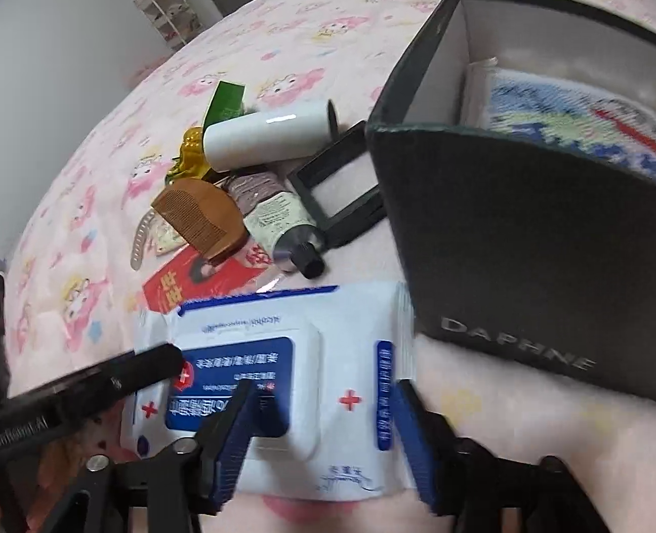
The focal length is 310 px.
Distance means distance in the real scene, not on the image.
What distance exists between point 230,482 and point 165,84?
0.76 m

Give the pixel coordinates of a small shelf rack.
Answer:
(168, 11)

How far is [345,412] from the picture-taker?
4.59 inches

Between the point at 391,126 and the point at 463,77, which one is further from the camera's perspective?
the point at 463,77

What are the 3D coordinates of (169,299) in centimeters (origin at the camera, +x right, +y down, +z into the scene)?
(-11.2, 2.1, 20.1)

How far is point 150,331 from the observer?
0.564 feet

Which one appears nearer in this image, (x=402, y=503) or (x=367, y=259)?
(x=402, y=503)

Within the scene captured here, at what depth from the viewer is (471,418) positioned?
107 millimetres

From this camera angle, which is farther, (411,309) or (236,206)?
(236,206)

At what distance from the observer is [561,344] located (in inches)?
3.44

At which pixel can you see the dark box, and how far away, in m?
(530, 242), 0.059 m

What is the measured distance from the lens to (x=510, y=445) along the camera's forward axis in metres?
0.09

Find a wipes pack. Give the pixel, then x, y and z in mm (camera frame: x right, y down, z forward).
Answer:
(277, 363), at (-23, 43, 132)

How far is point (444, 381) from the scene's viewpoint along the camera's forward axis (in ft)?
0.40

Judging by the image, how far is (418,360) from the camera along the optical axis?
0.428ft

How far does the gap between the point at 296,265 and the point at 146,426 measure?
0.12m

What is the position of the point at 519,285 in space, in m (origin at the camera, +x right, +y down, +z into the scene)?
(0.053, 0.004, 0.074)

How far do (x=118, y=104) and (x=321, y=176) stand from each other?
7.657 feet

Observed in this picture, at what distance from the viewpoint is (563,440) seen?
0.281 feet

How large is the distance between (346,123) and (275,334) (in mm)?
172

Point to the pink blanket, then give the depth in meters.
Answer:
(556, 439), 0.087 meters
